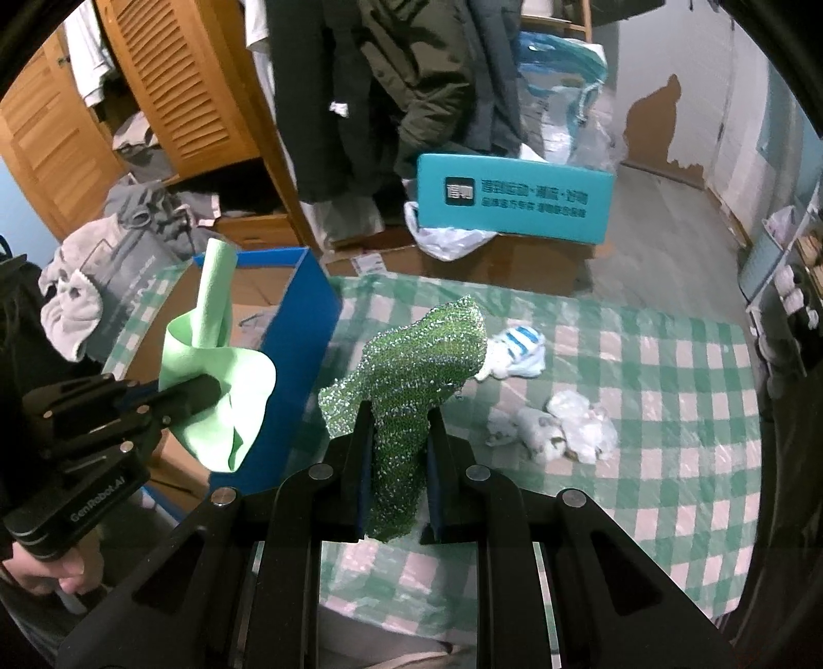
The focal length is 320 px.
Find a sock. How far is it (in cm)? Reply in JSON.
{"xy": [520, 351], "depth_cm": 29.9}
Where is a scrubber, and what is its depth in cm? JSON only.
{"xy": [426, 361], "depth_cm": 12.2}
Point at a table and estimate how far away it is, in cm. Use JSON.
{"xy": [669, 361], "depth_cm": 28.8}
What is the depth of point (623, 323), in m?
0.320
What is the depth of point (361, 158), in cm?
55.3
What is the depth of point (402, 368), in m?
0.123
